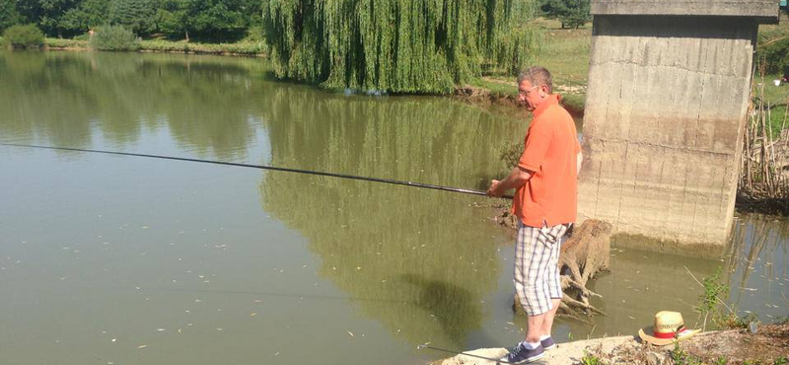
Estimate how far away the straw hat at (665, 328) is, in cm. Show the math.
Endpoints: (637, 334), (701, 330)
True span ≈ 39.3 cm
Span in the image = √((701 − 637)² + (334 − 330)²) = 64 px
Focal length ≈ 700 px
Distance from the camera = focal length × true span / span in the image = 700 × 39.3 / 64 = 429.8 cm
